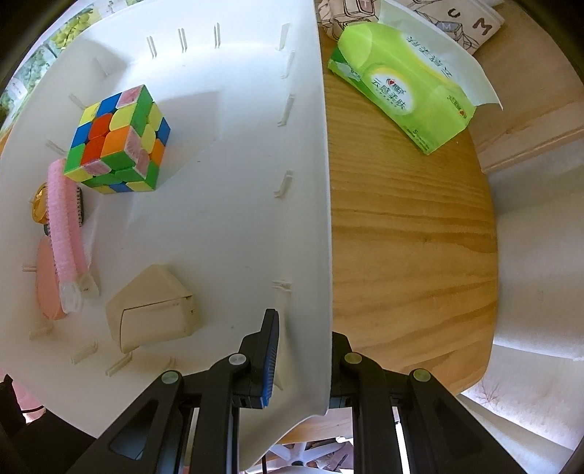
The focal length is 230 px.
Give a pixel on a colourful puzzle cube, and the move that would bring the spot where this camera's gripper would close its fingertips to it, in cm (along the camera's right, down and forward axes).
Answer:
[119, 140], offset (-9.7, -10.0, -4.8)

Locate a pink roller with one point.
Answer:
(65,233)

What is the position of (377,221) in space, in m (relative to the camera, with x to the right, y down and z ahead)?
(0.061, -0.027, 0.159)

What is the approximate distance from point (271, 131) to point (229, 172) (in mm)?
45

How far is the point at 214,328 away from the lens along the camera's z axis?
0.133m

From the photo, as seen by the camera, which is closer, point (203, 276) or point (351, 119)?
point (203, 276)

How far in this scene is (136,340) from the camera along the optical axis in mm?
103

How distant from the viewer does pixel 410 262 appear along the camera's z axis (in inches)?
6.38

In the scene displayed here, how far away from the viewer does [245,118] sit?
0.147 metres

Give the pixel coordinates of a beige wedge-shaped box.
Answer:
[151,308]

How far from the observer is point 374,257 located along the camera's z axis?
0.157 m

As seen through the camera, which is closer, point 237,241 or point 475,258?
point 237,241

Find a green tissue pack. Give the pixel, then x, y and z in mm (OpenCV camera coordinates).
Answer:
(412,95), at (94, -131, 129)

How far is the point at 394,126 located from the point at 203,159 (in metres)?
0.168

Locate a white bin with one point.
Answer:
(306, 204)

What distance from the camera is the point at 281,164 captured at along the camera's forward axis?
14.7cm

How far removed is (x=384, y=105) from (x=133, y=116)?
195 mm

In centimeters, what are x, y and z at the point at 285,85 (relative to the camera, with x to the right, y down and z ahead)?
(-0.9, -14.6, 15.1)

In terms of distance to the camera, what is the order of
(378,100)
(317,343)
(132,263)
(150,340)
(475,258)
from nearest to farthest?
(317,343), (150,340), (132,263), (378,100), (475,258)

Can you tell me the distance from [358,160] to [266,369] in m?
0.156

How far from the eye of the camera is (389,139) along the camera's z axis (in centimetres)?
16.7

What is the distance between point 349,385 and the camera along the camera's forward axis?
6.8 centimetres
